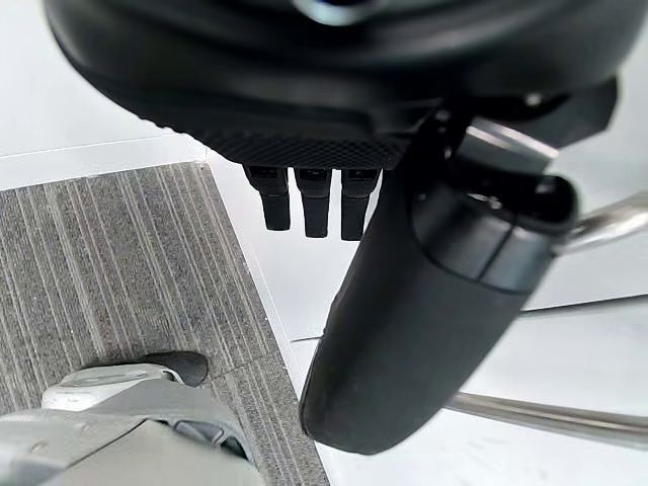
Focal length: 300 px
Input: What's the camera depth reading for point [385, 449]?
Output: 8.2 cm
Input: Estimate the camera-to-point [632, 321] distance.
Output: 10.7 cm
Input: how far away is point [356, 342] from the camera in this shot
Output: 6.5 cm
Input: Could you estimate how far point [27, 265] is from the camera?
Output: 50.9 cm
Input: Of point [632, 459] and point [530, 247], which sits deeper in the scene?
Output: point [632, 459]
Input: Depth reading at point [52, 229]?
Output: 53.3 cm
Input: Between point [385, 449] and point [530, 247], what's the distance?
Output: 6.6 cm
